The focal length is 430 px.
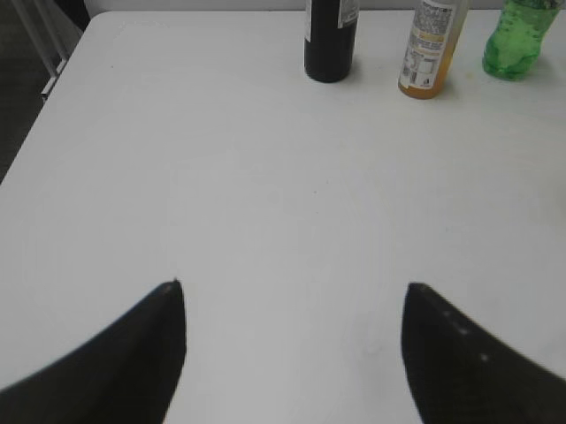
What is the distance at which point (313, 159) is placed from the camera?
44.4 cm

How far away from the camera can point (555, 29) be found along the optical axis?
613 mm

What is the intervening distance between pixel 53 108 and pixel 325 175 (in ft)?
1.042

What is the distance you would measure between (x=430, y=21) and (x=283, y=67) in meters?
0.184

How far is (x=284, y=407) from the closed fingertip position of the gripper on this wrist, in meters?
0.200

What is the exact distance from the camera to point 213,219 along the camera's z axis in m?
0.391

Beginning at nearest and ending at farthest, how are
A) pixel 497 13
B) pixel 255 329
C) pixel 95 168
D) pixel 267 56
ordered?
1. pixel 255 329
2. pixel 95 168
3. pixel 267 56
4. pixel 497 13

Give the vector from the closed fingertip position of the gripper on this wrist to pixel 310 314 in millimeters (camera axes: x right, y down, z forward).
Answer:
(18, 54, 212)

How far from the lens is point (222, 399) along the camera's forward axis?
294 millimetres

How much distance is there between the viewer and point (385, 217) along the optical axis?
394 mm

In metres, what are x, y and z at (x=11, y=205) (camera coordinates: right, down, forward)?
(-0.248, 0.007, 0.402)

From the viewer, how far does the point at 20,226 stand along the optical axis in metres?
0.386

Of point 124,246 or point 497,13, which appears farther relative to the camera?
point 497,13

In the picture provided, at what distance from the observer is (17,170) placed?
16.97 inches

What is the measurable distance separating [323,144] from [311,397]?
0.830ft

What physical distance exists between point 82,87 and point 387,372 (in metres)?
0.457

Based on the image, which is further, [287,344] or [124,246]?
[124,246]

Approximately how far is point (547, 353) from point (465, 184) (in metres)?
0.166

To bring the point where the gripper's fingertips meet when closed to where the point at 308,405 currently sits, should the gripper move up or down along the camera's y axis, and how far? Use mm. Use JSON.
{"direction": "down", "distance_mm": 103}

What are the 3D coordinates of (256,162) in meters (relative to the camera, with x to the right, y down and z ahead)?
(-0.028, -0.036, 0.441)

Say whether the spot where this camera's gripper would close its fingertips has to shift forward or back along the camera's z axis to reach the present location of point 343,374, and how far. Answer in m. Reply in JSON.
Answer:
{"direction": "forward", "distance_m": 0.184}

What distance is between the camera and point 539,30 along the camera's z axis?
48.9 cm

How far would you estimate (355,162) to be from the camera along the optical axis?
0.441 meters

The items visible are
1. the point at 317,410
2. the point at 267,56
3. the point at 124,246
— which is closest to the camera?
the point at 317,410

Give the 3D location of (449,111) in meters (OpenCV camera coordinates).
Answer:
(0.189, -0.097, 0.497)

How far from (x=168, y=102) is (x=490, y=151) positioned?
0.356 metres
